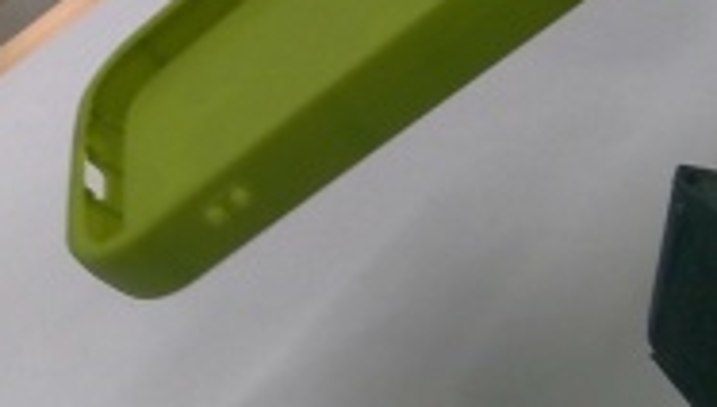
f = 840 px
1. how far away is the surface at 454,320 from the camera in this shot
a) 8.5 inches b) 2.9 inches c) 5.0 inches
a) 8.5 inches
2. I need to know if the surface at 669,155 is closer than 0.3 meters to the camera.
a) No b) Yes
b) Yes
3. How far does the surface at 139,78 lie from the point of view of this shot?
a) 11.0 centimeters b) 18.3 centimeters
b) 18.3 centimeters
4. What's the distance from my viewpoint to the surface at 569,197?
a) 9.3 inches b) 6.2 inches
a) 9.3 inches
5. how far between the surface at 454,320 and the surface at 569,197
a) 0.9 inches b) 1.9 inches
b) 1.9 inches
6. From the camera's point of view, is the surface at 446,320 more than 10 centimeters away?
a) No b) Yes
b) Yes
